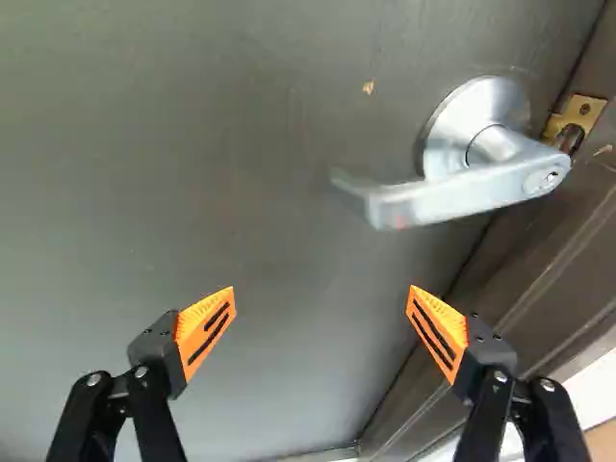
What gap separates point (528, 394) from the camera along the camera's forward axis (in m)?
0.099

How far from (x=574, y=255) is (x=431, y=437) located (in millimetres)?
373

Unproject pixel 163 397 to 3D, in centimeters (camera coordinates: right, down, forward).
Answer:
(-6.3, 6.5, 9.3)

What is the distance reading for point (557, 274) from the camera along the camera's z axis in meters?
0.183

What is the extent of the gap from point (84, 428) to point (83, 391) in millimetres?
19

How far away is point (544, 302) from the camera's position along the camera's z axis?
0.637ft

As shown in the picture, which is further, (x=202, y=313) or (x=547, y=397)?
(x=202, y=313)

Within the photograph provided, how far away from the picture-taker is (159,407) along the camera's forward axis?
0.089 meters

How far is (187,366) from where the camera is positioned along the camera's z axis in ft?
0.409

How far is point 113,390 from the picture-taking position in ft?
0.329

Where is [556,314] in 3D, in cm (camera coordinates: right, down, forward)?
(19.9, 6.1, 18.4)

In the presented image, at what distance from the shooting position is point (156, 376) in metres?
0.102

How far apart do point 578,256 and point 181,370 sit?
280mm

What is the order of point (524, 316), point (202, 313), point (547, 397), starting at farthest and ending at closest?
point (524, 316) > point (202, 313) > point (547, 397)

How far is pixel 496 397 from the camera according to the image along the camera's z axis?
0.094 meters

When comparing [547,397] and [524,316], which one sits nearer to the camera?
[547,397]

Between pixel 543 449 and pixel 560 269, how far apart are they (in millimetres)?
160

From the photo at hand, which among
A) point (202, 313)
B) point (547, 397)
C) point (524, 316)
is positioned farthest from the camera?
point (524, 316)

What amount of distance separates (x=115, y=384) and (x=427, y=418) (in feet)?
1.471

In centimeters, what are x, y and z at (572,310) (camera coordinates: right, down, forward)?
(20.0, 5.5, 17.3)

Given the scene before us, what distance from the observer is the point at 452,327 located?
0.426ft

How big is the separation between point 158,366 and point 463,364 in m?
0.149
